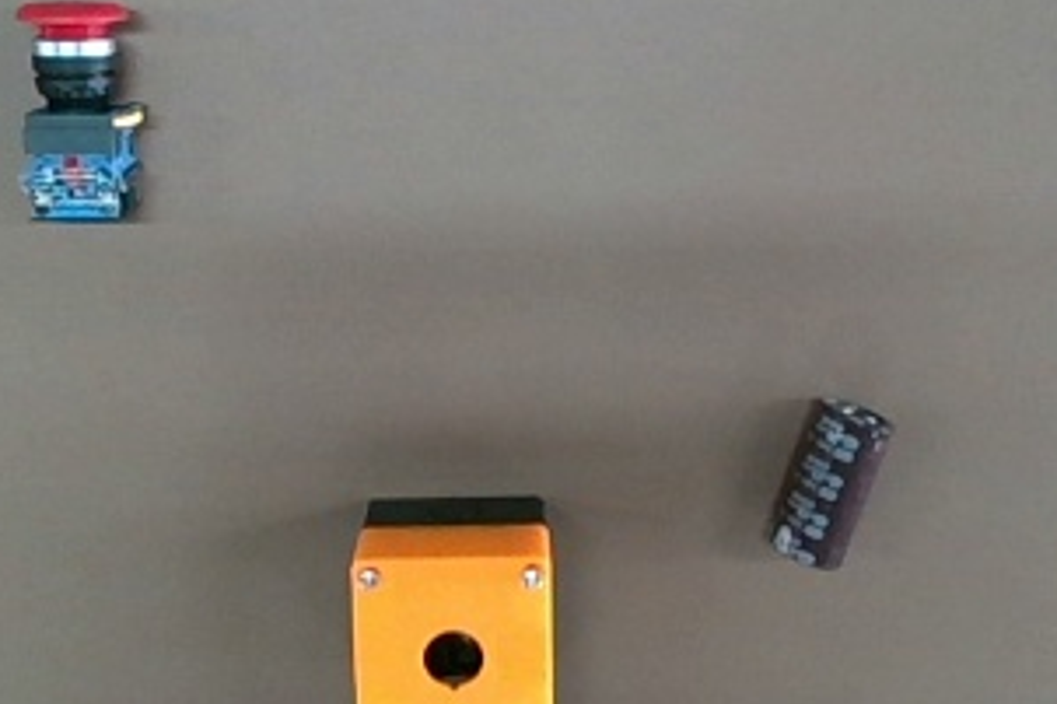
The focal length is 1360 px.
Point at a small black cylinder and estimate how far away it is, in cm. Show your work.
Pixel: (841, 439)
Edges: (799, 562), (856, 404)
Apparent size = sqrt((856 - 799)**2 + (562 - 404)**2) = 168 px
Actual size ~ 6.6 cm
Depth = focal length * actual size / apparent size = 1360 * 6.6 / 168 = 53.4 cm
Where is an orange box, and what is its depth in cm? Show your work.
Pixel: (453, 569)
Edges: (355, 626), (551, 626)
Apparent size = 551 - 355 = 196 px
Actual size ~ 7.1 cm
Depth = focal length * actual size / apparent size = 1360 * 7.1 / 196 = 49.3 cm
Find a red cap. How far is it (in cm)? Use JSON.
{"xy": [64, 19], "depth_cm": 47.4}
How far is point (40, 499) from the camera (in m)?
0.541
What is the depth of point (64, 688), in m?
0.558
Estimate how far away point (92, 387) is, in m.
0.533
